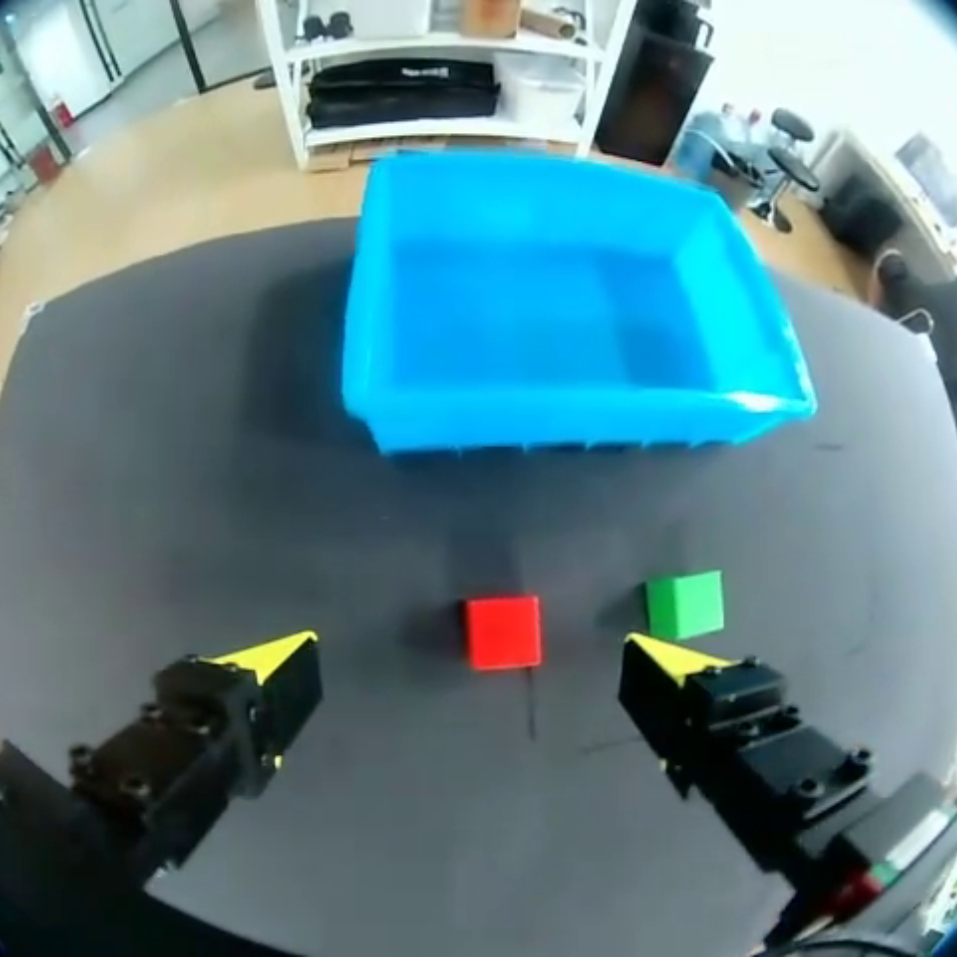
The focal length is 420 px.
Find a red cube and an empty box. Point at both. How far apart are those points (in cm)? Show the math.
Red cube: pixel (501, 633), depth ~ 16.7 cm
Empty box: pixel (563, 306), depth ~ 23.8 cm
Offset in the image plane ~ 17.8 cm
Depth offset = 23.8 - 16.7 = 7.1 cm
Straight-line distance = sqrt(offset in the image plane**2 + depth offset**2) = sqrt(17.8**2 + 7.1**2) = 19.2 cm
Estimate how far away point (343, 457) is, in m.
0.211
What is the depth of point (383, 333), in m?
0.185
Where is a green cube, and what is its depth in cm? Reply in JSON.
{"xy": [684, 601], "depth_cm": 17.4}
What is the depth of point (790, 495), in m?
0.223
